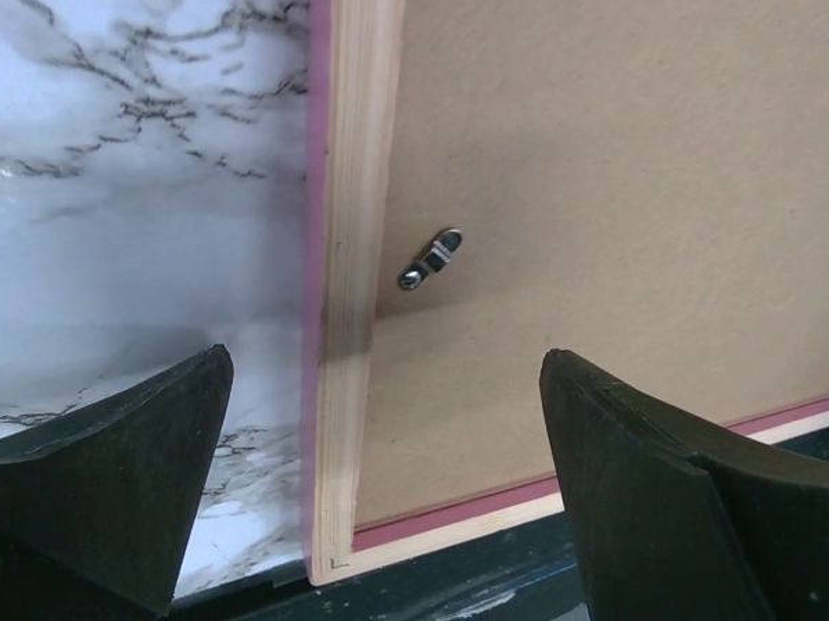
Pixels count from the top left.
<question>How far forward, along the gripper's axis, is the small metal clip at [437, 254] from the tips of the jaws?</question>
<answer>3.0 cm</answer>
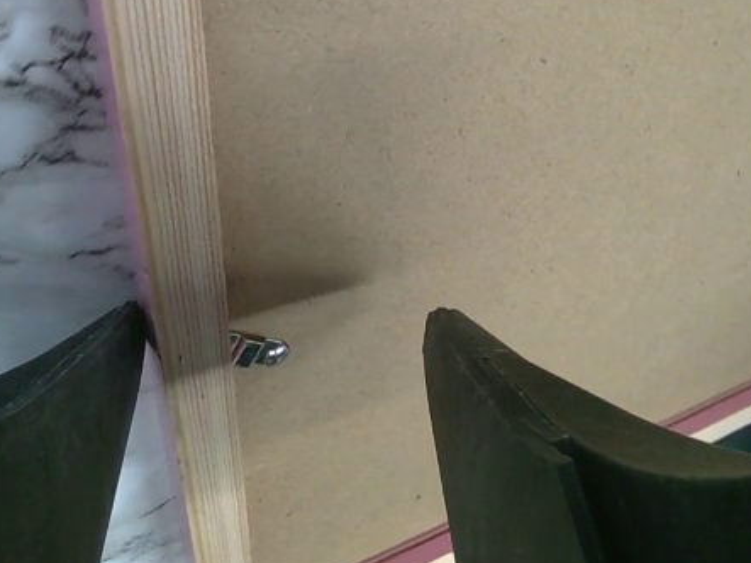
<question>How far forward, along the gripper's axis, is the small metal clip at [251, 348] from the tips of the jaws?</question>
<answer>0.6 cm</answer>
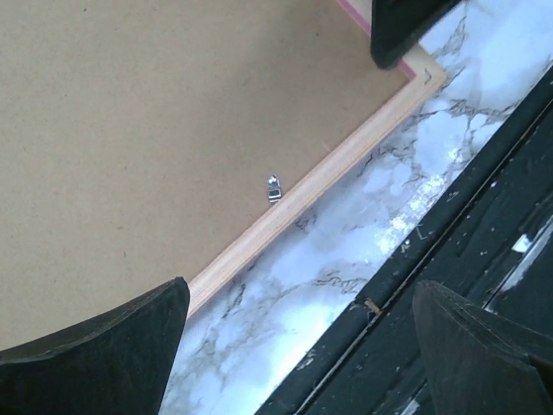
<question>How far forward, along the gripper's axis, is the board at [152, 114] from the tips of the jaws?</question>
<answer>17.1 cm</answer>
